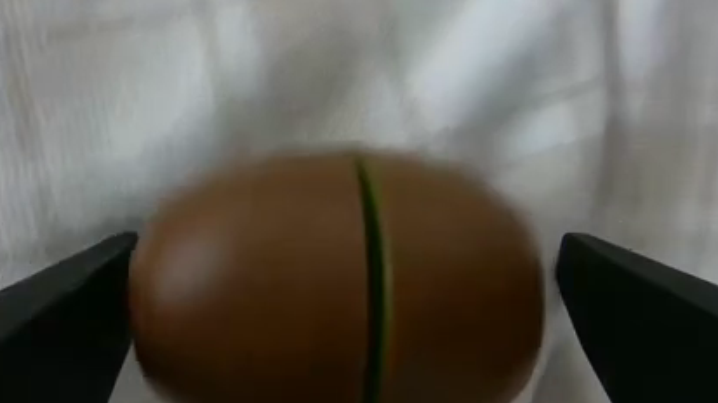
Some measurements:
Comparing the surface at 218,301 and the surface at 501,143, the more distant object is the surface at 501,143.
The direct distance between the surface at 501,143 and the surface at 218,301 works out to 7 cm.
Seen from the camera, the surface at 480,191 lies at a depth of 9 cm.
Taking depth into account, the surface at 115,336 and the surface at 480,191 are 6 cm apart.
